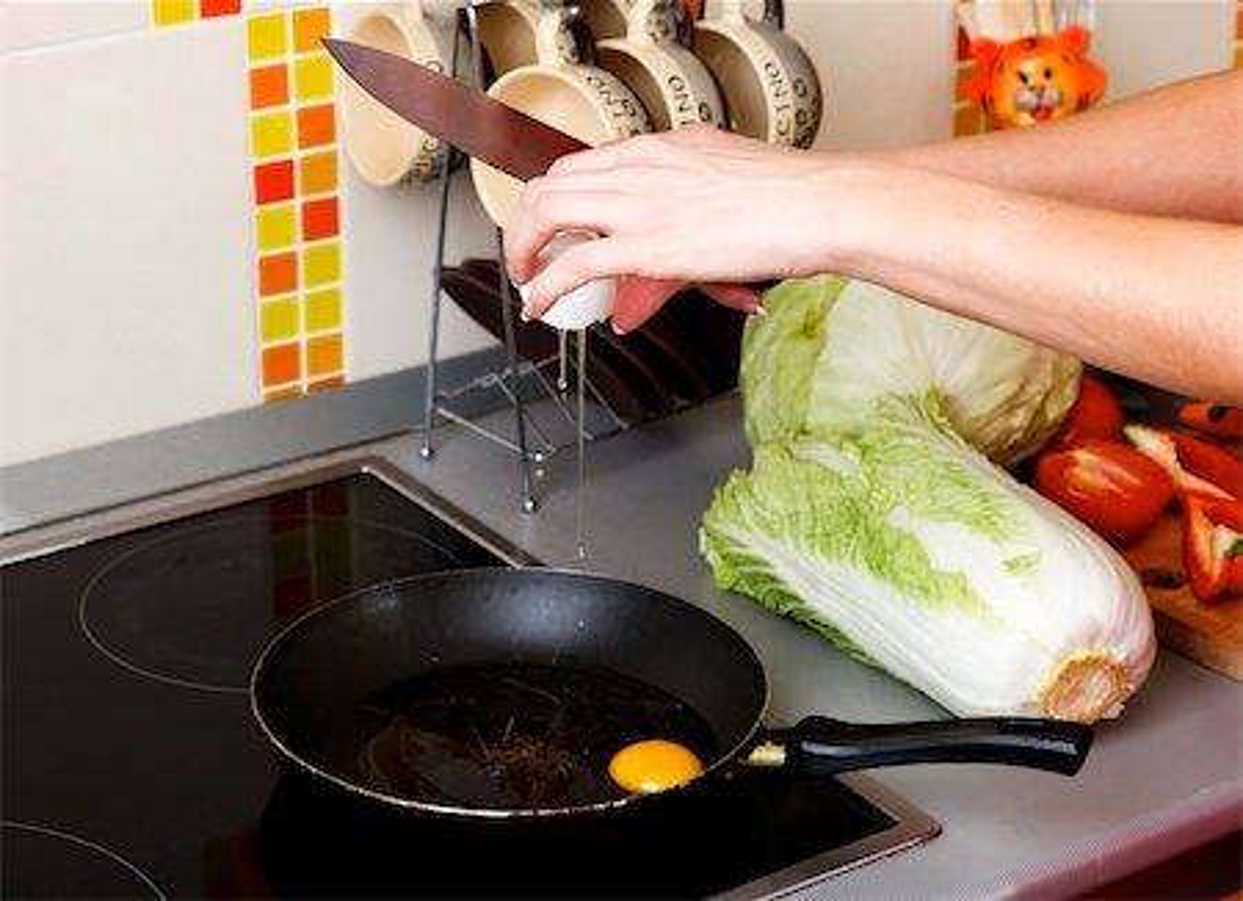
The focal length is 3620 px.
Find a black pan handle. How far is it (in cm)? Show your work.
Pixel: (935, 744)
Opposite edges: (769, 744), (1089, 742)
Size in the image = √((1089 − 769)² + (744 − 742)²) = 320 px
True size ≈ 15.1 cm
Depth = focal length × true size ÷ size in the image = 3620 × 15.1 ÷ 320 = 170.8 cm
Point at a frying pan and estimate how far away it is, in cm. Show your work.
Pixel: (559, 695)
Opposite edges: (252, 678), (1089, 736)
Size in the image = √((1089 − 252)² + (736 − 678)²) = 839 px
True size ≈ 42.3 cm
Depth = focal length × true size ÷ size in the image = 3620 × 42.3 ÷ 839 = 182.5 cm
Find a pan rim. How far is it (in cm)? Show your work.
Pixel: (493, 811)
Opposite edges: (249, 700), (769, 700)
Size in the image = 769 − 249 = 520 px
True size ≈ 23.7 cm
Depth = focal length × true size ÷ size in the image = 3620 × 23.7 ÷ 520 = 165.0 cm
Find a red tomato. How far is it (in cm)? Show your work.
Pixel: (1106, 487)
Opposite edges: (1037, 462), (1164, 507)
Size in the image = √((1164 − 1037)² + (507 − 462)²) = 135 px
True size ≈ 7.4 cm
Depth = focal length × true size ÷ size in the image = 3620 × 7.4 ÷ 135 = 198.4 cm
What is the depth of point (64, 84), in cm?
191.2
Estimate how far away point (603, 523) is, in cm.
202.2
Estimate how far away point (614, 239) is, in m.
1.67
